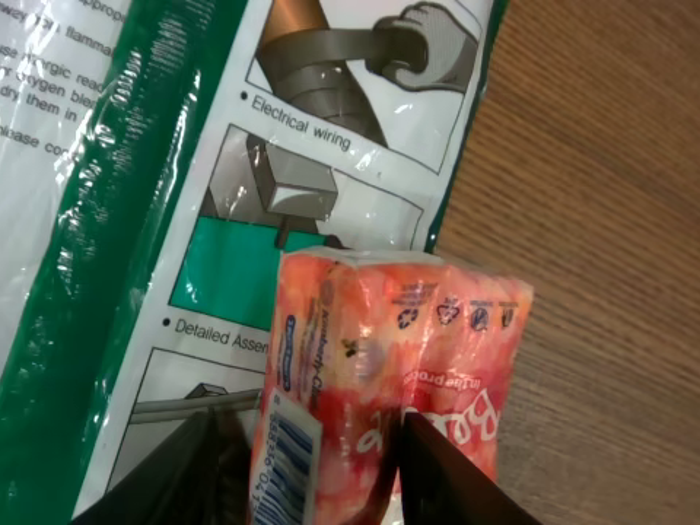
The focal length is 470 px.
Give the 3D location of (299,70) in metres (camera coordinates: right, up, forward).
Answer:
(-0.011, 0.040, 0.099)

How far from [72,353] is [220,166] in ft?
0.15

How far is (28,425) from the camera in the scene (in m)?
0.08

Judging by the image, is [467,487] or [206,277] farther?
[206,277]

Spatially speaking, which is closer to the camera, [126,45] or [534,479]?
[126,45]

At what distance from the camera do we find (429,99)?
11.2cm

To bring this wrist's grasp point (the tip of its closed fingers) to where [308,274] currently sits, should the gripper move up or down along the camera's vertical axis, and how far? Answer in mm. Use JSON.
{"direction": "up", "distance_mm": 32}

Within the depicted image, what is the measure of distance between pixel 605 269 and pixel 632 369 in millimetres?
35

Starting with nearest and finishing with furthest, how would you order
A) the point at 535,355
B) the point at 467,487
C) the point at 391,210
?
the point at 467,487 < the point at 391,210 < the point at 535,355

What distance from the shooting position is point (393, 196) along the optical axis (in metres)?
0.11

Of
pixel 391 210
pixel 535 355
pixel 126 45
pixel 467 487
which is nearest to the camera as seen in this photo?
pixel 467 487

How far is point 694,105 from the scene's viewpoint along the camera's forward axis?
16.5 centimetres

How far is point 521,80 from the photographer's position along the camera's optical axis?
0.452ft

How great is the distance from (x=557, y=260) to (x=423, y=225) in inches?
2.16

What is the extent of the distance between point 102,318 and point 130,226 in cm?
1.8

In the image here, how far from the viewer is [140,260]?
0.09 meters

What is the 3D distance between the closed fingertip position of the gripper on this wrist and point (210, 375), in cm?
2.3

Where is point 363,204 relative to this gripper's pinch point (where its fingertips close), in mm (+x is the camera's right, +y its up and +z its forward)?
(12, 47, 12)

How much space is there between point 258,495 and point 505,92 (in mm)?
120

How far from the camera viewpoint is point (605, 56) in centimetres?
14.9

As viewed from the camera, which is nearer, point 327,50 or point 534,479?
point 327,50

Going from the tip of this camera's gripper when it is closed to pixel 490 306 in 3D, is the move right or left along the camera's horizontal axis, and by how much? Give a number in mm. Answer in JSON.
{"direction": "right", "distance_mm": 36}

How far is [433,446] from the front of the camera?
0.08 metres

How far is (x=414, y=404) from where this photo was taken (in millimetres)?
90

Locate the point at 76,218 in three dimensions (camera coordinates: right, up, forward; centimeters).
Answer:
(-5.1, 0.8, 8.4)

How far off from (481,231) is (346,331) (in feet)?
0.24

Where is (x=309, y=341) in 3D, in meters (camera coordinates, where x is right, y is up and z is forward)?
(-0.007, -0.014, 0.081)
